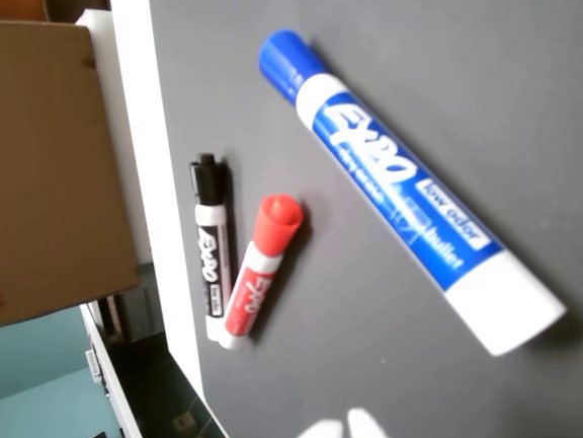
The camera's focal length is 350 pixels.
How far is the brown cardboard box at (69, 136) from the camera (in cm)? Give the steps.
Actual size ≈ 44.8 cm
Edge pixels: (69, 24), (69, 306)
Apparent size = 306 − 24 = 282 px
Depth = focal length × actual size ÷ apparent size = 350 × 44.8 ÷ 282 = 55.6 cm
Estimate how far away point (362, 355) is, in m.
0.146
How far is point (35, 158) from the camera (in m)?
0.529
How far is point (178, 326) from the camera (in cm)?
39.2
